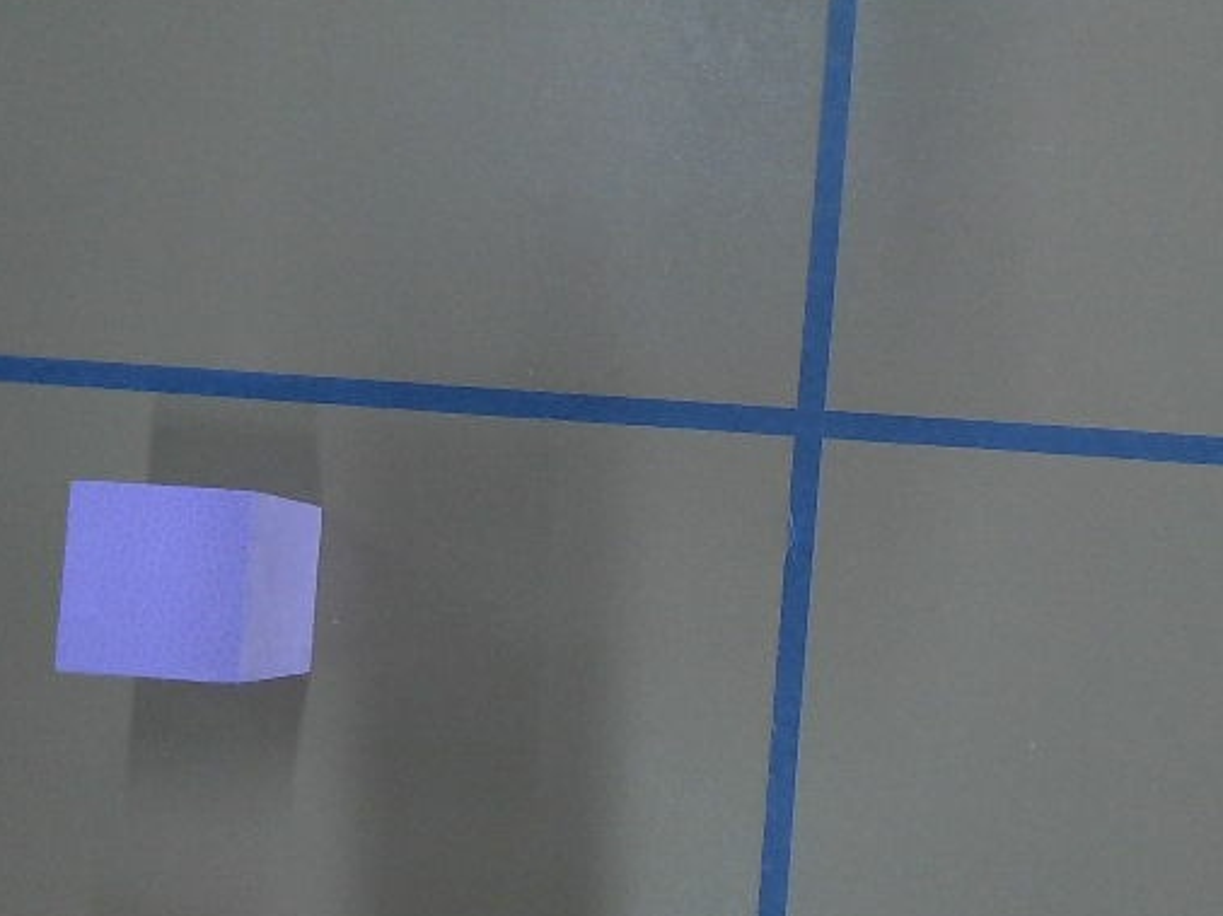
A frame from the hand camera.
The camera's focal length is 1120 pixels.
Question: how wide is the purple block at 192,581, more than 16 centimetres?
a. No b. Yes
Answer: a. No

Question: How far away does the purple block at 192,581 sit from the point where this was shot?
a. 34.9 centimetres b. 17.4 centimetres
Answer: a. 34.9 centimetres

